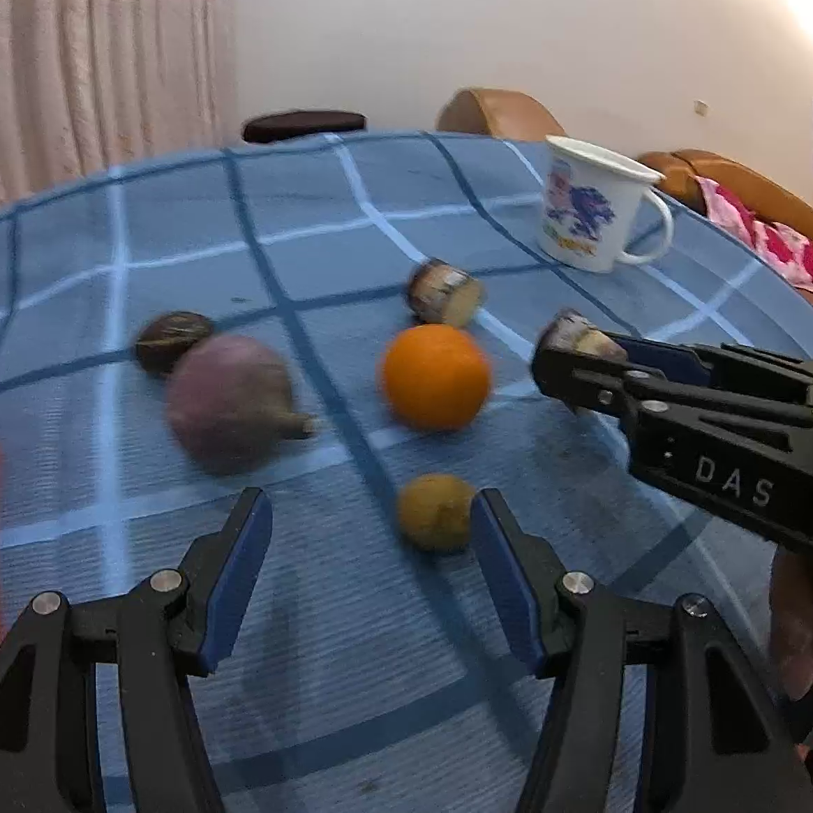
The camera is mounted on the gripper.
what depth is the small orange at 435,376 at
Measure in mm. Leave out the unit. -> 162
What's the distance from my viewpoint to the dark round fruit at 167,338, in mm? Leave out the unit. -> 183
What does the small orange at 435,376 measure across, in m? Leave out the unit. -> 0.045
